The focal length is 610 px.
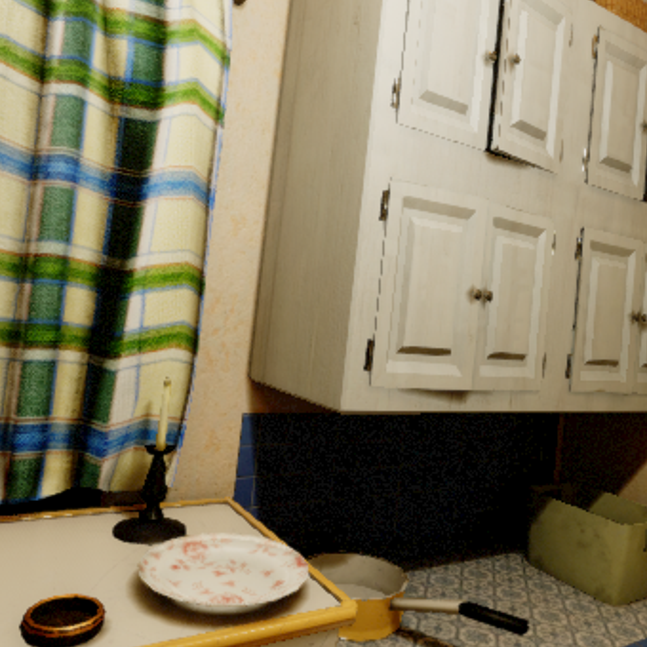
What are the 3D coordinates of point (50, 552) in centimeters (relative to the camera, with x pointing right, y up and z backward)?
(-51, -43, -122)

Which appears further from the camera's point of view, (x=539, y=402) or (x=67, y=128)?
(x=539, y=402)

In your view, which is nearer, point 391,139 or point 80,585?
point 80,585

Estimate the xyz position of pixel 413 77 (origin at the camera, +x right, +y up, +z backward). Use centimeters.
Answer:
(20, 54, -127)

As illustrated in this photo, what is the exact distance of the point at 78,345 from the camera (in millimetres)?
1400

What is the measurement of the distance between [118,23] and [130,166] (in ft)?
1.06

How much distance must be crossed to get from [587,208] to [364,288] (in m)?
0.76

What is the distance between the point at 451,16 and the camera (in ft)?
4.30

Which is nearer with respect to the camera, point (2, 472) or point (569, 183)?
point (2, 472)

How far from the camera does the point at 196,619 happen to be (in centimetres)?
103

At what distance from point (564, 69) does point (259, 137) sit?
0.82 m

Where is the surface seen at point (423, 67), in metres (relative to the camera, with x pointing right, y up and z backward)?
(0.22, 0.57, -1.30)

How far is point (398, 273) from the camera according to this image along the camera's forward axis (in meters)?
1.30

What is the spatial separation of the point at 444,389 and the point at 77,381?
2.68ft

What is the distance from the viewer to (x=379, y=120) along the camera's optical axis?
1.25m

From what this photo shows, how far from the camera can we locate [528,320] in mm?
1494

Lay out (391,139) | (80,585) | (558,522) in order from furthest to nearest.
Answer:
1. (558,522)
2. (391,139)
3. (80,585)

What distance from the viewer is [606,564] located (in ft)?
5.80

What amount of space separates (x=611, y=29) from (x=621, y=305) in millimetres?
779

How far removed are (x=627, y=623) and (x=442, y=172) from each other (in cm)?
130

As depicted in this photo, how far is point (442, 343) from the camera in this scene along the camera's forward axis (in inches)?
52.7

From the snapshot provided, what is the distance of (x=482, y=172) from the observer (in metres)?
1.40

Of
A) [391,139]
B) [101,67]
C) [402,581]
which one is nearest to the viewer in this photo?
[391,139]
